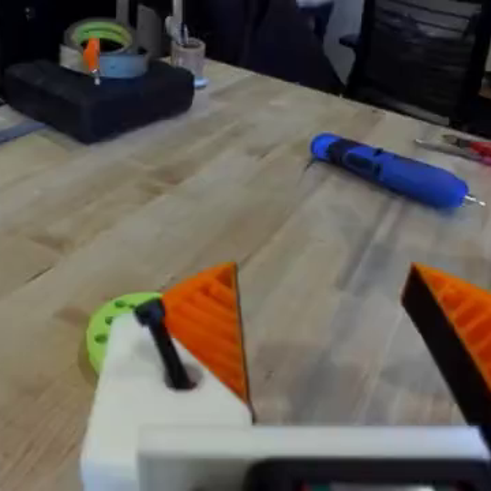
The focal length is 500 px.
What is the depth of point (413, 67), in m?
1.450
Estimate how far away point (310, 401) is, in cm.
35.4
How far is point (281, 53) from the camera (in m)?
1.563
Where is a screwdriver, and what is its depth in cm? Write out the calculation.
Location: (386, 169)
Edges: (311, 141), (476, 202)
Size in pixels = √((476 - 311)² + (202 - 141)²) = 176 px
Real size ≈ 23.1 cm
Distance from the camera = focal length · real size / size in pixels = 500 · 23.1 / 176 = 65.6 cm
